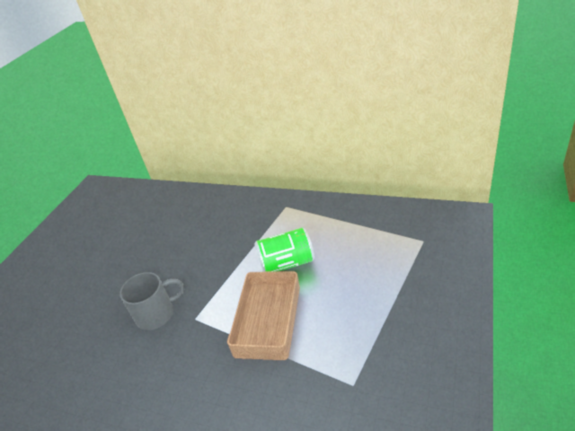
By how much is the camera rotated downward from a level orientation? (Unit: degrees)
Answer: 40
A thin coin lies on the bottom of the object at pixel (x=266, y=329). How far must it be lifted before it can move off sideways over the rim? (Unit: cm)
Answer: 3.7
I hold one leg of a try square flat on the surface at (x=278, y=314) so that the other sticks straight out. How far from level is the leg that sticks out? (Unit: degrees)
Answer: 90
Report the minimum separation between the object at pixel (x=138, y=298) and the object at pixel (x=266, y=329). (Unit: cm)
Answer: 12.2
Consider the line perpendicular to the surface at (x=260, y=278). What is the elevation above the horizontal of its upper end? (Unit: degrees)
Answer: 0
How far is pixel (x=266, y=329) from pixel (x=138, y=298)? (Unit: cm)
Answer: 28.1
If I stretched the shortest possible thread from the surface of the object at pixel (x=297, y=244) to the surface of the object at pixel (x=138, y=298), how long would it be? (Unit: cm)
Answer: 16.1
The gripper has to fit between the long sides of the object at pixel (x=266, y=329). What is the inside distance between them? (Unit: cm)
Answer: 10.0
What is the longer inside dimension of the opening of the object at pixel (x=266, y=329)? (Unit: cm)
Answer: 16.9
